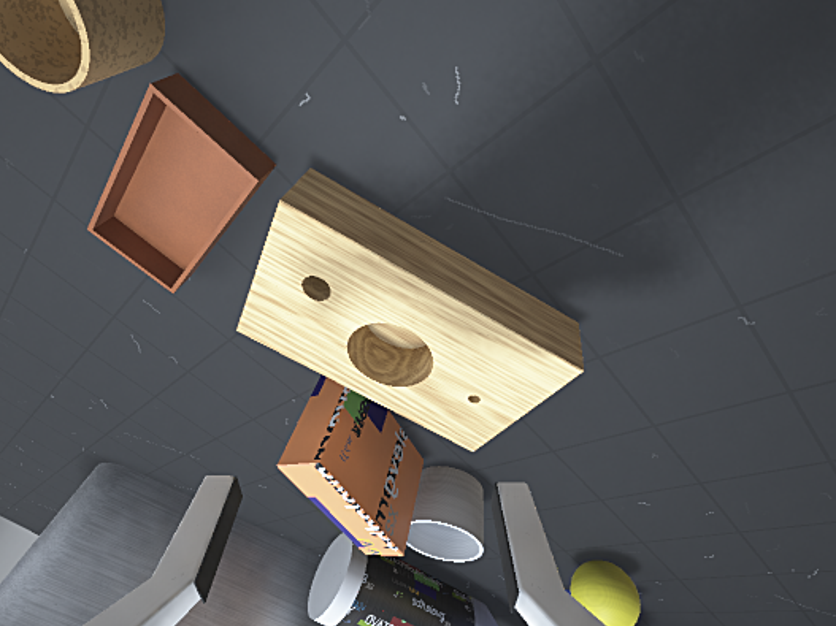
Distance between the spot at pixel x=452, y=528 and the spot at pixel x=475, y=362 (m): 0.173 m
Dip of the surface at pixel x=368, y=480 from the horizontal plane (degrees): 90 degrees
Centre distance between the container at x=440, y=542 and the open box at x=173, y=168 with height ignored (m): 0.237 m
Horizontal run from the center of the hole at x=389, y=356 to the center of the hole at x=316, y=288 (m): 0.043 m
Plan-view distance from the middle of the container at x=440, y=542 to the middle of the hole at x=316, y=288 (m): 0.188 m
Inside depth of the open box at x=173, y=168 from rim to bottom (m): 0.014 m
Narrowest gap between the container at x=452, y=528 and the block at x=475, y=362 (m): 0.063 m
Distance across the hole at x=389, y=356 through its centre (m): 0.038 m
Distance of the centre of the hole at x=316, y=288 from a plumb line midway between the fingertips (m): 0.043 m
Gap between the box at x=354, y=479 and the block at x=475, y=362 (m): 0.016 m
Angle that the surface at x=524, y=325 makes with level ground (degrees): 90 degrees
